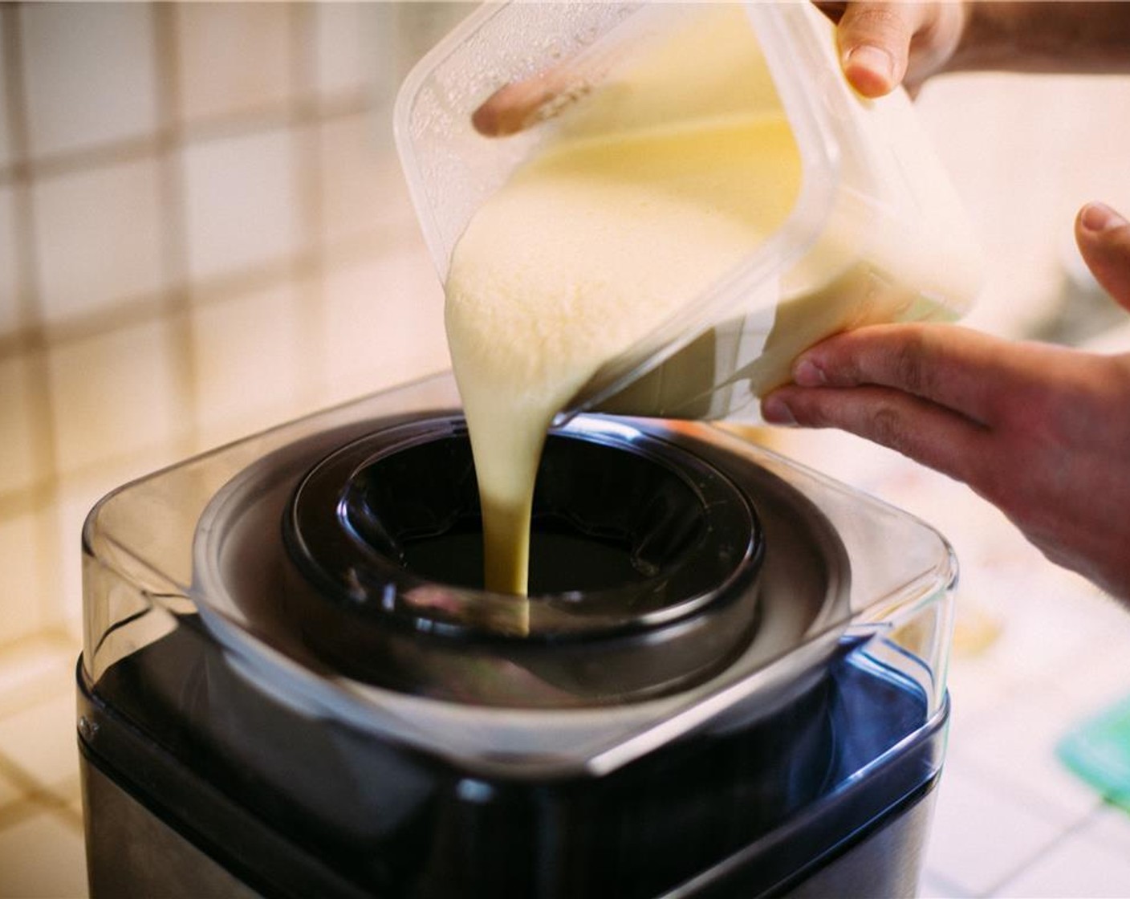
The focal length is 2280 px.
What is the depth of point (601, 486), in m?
0.702
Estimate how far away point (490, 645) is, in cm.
59.1
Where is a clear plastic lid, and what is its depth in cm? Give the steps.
Pixel: (245, 594)
Opposite edges: (89, 573), (944, 621)
Apparent size = sqrt((944 - 89)**2 + (621 - 573)**2) = 856 px
Actual size ~ 24.0 cm
Distance from the camera = focal length * actual size / apparent size = 2280 * 24.0 / 856 = 63.9 cm
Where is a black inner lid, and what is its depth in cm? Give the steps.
Pixel: (579, 551)
Opposite edges: (284, 527), (758, 537)
Apparent size = sqrt((758 - 284)**2 + (537 - 527)**2) = 474 px
Actual size ~ 14.1 cm
Distance from the camera = focal length * actual size / apparent size = 2280 * 14.1 / 474 = 67.8 cm
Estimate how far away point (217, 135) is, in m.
0.812
